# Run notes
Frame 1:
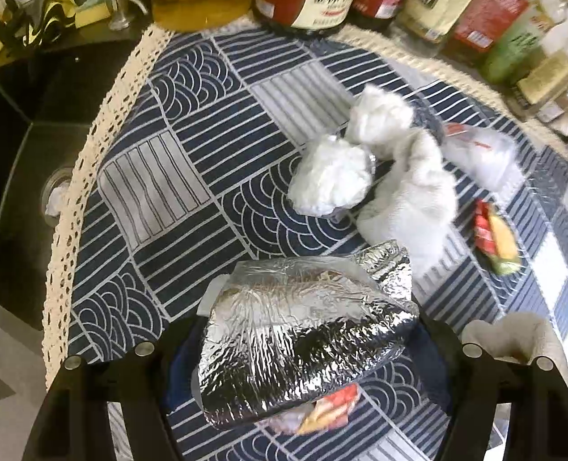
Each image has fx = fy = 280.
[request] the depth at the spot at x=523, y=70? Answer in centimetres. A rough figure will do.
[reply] 21
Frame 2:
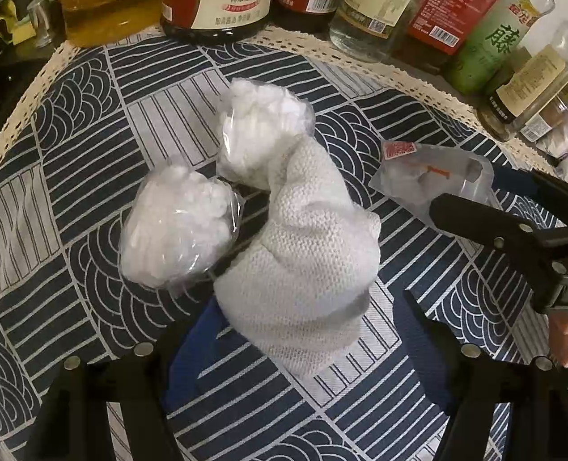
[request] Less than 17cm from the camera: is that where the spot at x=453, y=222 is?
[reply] Yep.
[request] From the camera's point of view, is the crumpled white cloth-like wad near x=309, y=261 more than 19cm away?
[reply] Nope.
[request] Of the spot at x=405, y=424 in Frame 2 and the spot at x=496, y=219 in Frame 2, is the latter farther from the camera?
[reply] Nope.
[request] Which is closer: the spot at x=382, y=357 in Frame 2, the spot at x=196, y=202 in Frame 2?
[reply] spot at x=196, y=202 in Frame 2
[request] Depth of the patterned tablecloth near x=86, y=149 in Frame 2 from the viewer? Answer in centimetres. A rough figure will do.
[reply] 14
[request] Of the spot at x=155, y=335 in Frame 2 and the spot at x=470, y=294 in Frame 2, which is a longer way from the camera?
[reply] spot at x=470, y=294 in Frame 2
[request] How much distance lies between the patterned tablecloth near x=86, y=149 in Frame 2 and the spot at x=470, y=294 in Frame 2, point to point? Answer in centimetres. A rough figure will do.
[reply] 28
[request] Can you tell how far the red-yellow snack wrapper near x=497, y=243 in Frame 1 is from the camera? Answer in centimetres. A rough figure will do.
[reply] 18
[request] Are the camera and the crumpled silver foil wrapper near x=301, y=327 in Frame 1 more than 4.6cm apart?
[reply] Yep.
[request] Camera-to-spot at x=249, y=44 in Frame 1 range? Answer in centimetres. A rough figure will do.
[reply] 22
